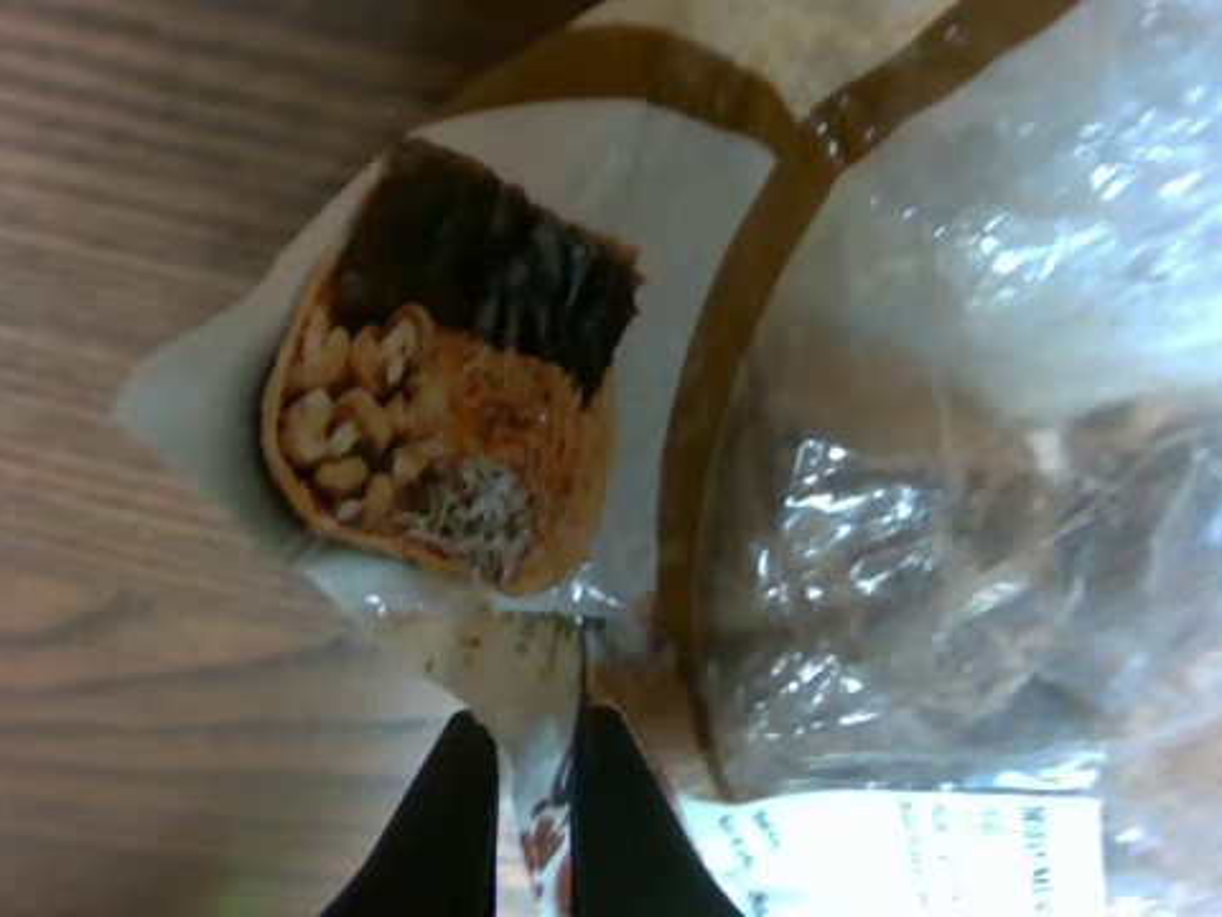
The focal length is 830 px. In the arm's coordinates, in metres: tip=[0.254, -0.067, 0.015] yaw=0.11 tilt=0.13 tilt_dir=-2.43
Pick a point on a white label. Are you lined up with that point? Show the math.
White label: at (815, 854)
Spot straight below the gripper: (541, 607)
Offset right in the picture: about 0.042 m
Offset up in the picture: about -0.034 m
Picture right, in the arm's axes = (cos(yaw), sin(yaw)) = (cos(0.11), sin(0.11)) = (0.994, 0.110)
Picture up, in the arm's axes = (-sin(yaw), cos(yaw)) = (-0.110, 0.994)
Move = offset right * picture right + offset up * picture up = 0.042 * (0.994, 0.110) + (-0.034) * (-0.110, 0.994) = (0.045, -0.029) m
New position = tip + move = (0.254, -0.067) + (0.045, -0.029) = (0.299, -0.096) m
Distance to move = sqrt(0.045^2 + (-0.029)^2) = 0.054 m
Lined up (within 0.02 m)? 0.054 >= 0.02, so no
